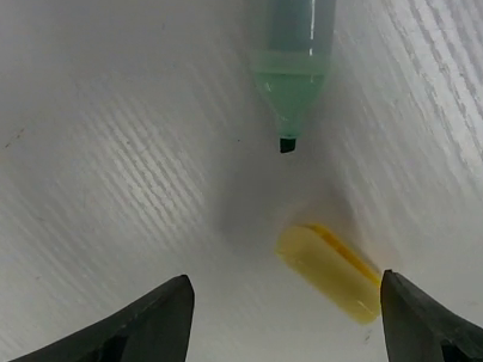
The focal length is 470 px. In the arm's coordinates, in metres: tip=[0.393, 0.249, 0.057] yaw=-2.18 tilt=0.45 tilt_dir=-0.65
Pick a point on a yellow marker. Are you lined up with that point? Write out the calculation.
Yellow marker: at (312, 251)
Spot straight below the gripper: (286, 256)
Offset right in the picture ~ 0.009 m
Offset up in the picture ~ 0.003 m
Picture right, in the arm's axes = (cos(yaw), sin(yaw)) = (cos(-2.18), sin(-2.18)) = (-0.572, -0.820)
Picture up, in the arm's axes = (-sin(yaw), cos(yaw)) = (0.820, -0.572)
Move = offset right * picture right + offset up * picture up = 0.009 * (-0.572, -0.820) + 0.003 * (0.820, -0.572) = (-0.003, -0.009) m
Goal = tip + move = (0.393, 0.249) + (-0.003, -0.009) = (0.390, 0.240) m
Length of the move = sqrt((-0.003)**2 + (-0.009)**2) = 0.009 m
Lined up (within 0.02 m)? 0.009 < 0.02, so yes
